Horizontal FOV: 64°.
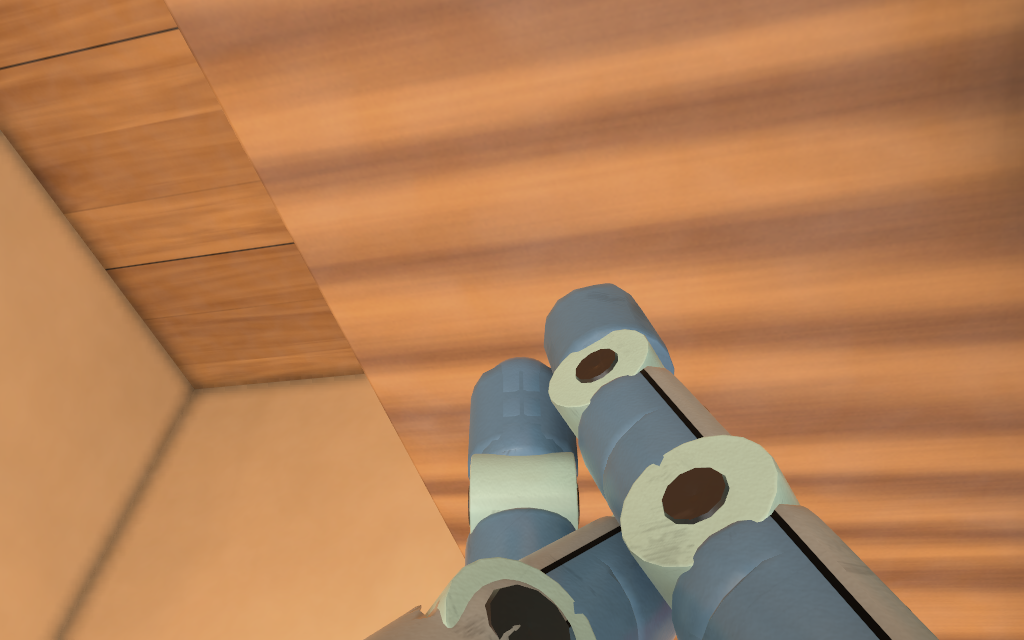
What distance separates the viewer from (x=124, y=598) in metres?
1.357

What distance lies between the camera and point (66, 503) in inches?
54.13

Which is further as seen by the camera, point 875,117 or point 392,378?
point 392,378

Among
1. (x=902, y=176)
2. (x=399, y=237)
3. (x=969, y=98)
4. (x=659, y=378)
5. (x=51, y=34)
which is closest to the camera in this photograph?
(x=659, y=378)

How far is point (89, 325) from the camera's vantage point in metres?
1.464

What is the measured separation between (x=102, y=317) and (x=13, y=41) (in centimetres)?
49.8

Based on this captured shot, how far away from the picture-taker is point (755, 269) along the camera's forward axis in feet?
0.988

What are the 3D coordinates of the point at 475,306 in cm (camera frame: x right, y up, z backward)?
(-1.5, 0.5, -33.2)

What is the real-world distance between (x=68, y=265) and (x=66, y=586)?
1.790 ft

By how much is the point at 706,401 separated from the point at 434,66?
0.603 feet

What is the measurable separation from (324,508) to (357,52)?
1229mm

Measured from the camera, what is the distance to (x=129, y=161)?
1337 mm

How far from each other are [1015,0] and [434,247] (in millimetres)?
200

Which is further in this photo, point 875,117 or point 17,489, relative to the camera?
point 17,489

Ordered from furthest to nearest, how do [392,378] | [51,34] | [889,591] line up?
[51,34]
[392,378]
[889,591]

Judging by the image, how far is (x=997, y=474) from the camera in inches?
14.23

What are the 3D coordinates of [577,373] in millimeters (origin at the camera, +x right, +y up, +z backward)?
(9, -8, -116)

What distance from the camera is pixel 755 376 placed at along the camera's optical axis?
33.9 centimetres

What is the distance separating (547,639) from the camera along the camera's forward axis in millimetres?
79

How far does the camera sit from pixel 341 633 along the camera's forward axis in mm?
1203

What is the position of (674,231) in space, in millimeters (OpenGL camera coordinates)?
(59, 32, -294)

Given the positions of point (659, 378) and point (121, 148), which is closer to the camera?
point (659, 378)

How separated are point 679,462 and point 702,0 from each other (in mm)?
187
